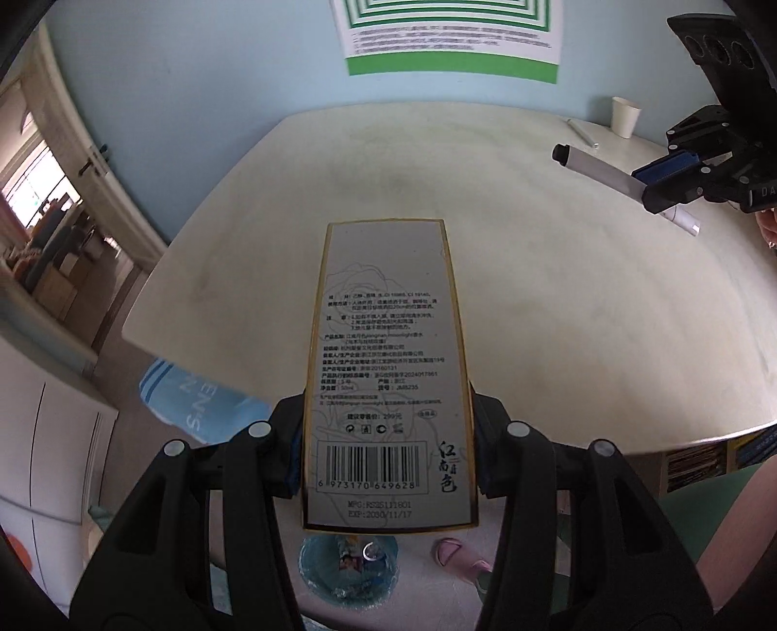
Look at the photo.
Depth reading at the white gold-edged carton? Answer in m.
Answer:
Roughly 0.091 m from the viewpoint.
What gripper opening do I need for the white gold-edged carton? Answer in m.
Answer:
roughly 0.048 m
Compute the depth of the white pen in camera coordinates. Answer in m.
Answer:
Roughly 0.422 m from the viewpoint.
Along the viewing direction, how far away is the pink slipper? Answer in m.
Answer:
About 0.706 m.
